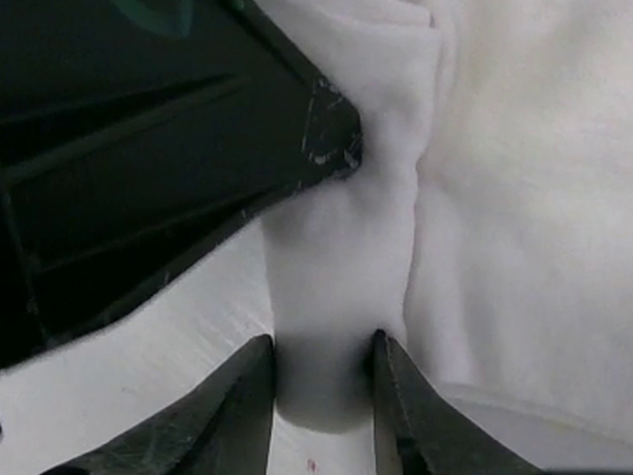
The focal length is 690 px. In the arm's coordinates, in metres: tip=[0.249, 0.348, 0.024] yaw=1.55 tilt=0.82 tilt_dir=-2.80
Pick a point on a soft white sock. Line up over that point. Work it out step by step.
Soft white sock: pixel (613, 216)
Spot straight below the gripper: (321, 354)
Error right in the image ≈ 0.057 m
Error up in the image ≈ 0.031 m
Image right, in the arm's axes = (cos(yaw), sin(yaw)) = (cos(1.55), sin(1.55)) = (0.021, 1.000)
Image up, in the arm's axes = (-sin(yaw), cos(yaw)) = (-1.000, 0.021)
Move = error right × image right + error up × image up = 0.057 × (0.021, 1.000) + 0.031 × (-1.000, 0.021) = (-0.030, 0.058) m
New position = tip + move = (0.249, 0.348) + (-0.030, 0.058) = (0.219, 0.406) m
Distance to move = √((-0.030)² + 0.058²) = 0.065 m
Lined up before moving (within 0.02 m)? 0.065 ≥ 0.02, so no
